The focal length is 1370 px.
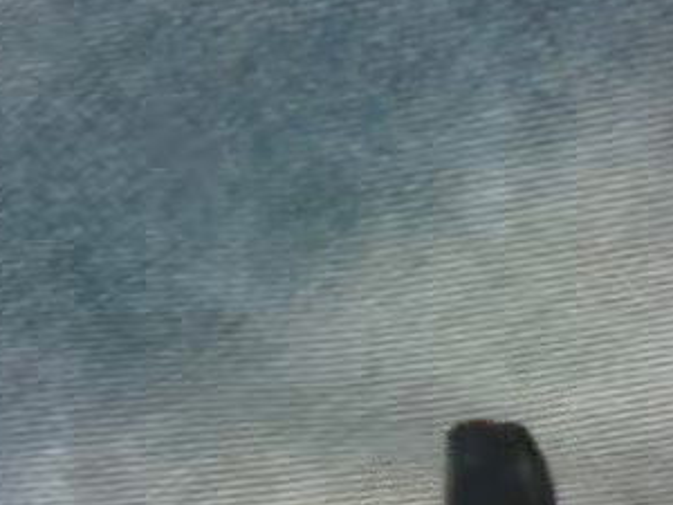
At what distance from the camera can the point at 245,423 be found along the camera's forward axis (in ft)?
0.646

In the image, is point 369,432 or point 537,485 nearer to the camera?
point 537,485

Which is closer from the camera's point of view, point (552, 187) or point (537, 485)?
point (537, 485)

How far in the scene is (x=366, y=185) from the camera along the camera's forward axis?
18.9 centimetres

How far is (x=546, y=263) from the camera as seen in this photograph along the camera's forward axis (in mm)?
189

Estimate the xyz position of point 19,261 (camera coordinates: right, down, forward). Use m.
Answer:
(-0.045, 0.001, 0.196)

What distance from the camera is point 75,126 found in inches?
7.52

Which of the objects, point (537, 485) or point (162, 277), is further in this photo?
point (162, 277)

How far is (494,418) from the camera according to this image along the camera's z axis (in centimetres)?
19.3

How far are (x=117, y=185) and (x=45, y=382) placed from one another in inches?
1.23

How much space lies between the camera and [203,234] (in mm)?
192

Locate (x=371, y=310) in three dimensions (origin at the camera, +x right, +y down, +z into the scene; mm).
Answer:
(5, 8, 192)

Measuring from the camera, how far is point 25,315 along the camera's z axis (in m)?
0.197

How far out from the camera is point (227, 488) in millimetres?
199

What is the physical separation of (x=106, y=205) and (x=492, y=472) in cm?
9.4

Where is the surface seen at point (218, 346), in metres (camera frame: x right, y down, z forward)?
(-0.017, 0.013, 0.195)

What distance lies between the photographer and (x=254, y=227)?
19.1cm

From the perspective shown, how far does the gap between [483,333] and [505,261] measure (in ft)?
0.035

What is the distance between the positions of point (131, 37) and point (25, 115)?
0.019m

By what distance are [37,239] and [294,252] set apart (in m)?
0.037
